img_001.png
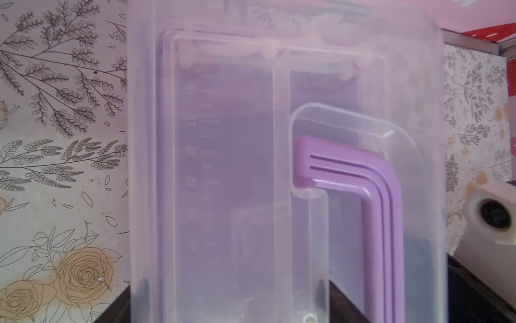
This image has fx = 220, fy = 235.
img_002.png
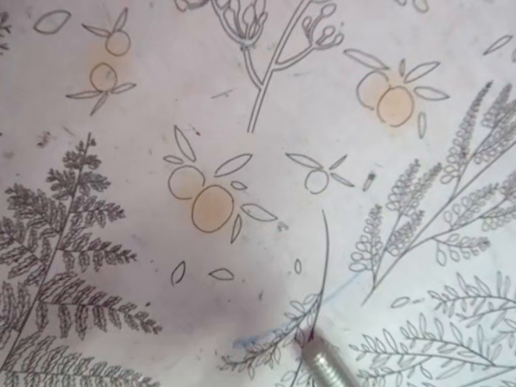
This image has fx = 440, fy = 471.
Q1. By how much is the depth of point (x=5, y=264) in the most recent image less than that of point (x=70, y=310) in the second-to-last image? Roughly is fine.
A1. 37 mm

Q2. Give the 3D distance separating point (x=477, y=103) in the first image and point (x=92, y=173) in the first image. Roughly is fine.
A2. ~606 mm

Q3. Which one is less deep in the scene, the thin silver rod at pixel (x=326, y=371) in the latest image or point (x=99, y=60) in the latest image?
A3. point (x=99, y=60) in the latest image

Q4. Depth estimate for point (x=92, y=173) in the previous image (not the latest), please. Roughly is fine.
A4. ~161 mm

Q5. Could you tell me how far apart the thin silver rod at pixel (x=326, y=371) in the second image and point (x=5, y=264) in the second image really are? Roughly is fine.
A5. ~97 mm

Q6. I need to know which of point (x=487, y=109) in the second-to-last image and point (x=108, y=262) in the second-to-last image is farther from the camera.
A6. point (x=487, y=109) in the second-to-last image

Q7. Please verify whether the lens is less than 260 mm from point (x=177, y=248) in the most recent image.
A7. yep

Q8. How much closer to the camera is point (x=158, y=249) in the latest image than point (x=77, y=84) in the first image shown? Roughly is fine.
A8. 38 mm

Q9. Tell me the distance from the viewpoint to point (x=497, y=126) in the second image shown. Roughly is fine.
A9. ~134 mm

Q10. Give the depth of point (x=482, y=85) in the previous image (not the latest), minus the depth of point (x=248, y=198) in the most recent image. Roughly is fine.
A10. 329 mm

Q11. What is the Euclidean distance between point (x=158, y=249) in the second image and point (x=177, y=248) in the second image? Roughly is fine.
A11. ~5 mm

